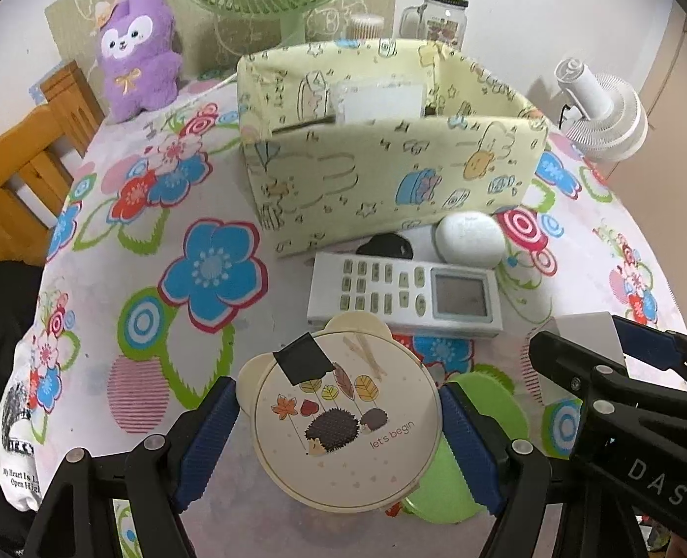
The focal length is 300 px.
**What's the camera depth reading for the spot at column 82, row 381 (inches)? No need to be exact.**
6 inches.

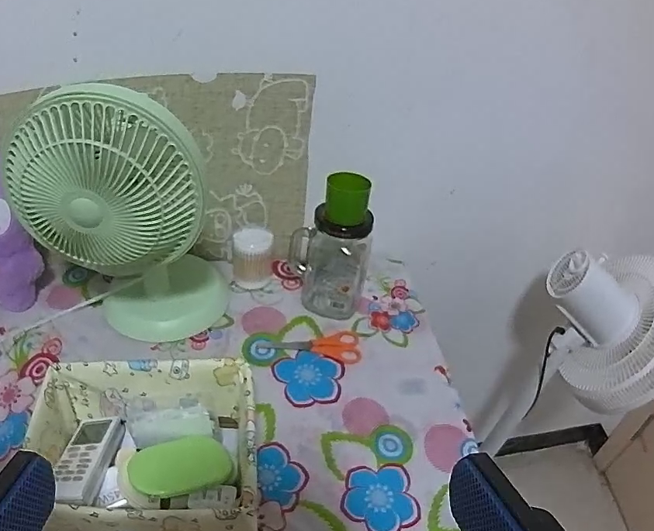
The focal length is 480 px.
**What's the camera depth reading for the spot at column 13, row 31 (inches)? No need to be exact.**
18 inches.

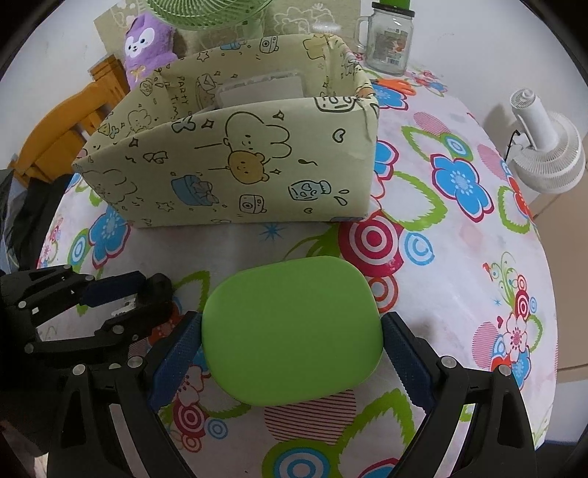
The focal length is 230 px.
**What's the camera depth reading for the spot at column 395, row 225 (inches)? No need to be exact.**
6 inches.

